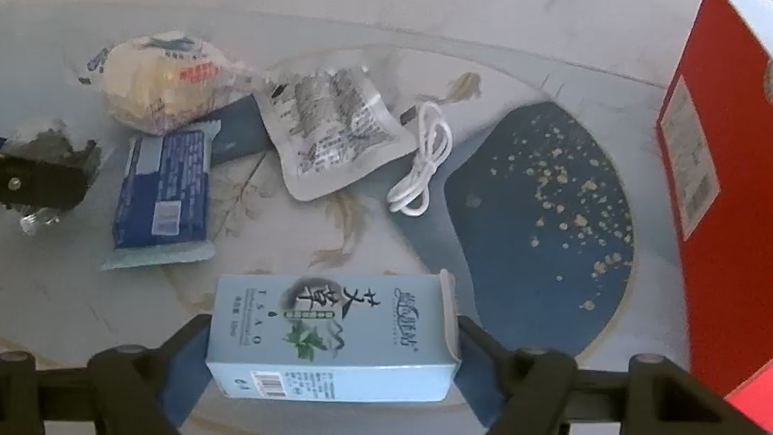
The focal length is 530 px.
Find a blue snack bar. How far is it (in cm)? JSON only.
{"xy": [166, 190], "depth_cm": 23.8}
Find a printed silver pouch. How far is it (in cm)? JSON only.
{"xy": [340, 126], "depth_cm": 26.8}
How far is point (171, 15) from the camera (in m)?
0.390
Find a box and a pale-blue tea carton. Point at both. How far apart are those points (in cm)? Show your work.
Box: at (765, 207), depth: about 15.5 cm
Pale-blue tea carton: at (336, 339), depth: about 12.7 cm
Offset across the image: about 17.0 cm
Depth offset = 15.5 - 12.7 = 2.8 cm
Straight-line distance = sqrt(offset across the image^2 + depth offset^2) = sqrt(17.0^2 + 2.8^2) = 17.2 cm
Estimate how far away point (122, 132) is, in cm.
29.1
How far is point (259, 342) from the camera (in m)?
0.127
